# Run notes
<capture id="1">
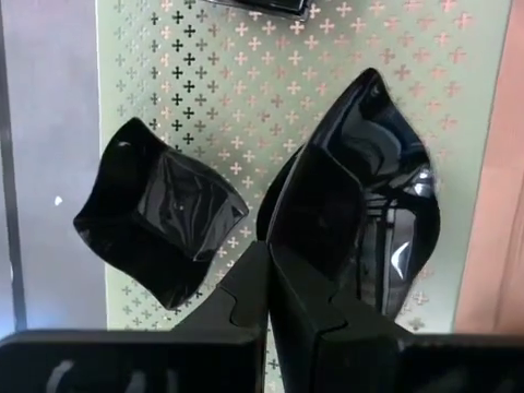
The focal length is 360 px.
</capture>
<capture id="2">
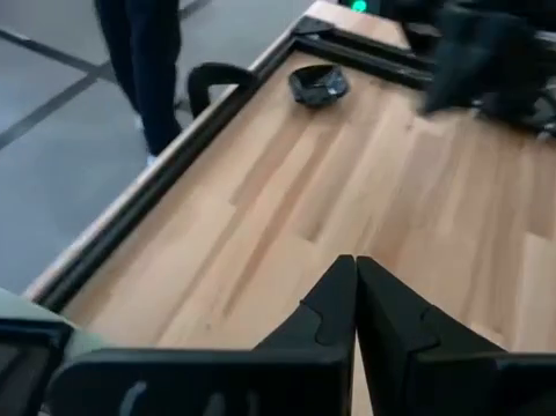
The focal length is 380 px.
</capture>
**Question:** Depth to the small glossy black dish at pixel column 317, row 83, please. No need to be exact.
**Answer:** roughly 55 cm

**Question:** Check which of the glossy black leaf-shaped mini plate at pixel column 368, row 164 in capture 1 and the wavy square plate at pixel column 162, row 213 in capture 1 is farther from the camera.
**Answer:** the wavy square plate

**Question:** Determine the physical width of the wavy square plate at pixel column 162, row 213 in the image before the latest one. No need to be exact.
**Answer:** roughly 8 cm

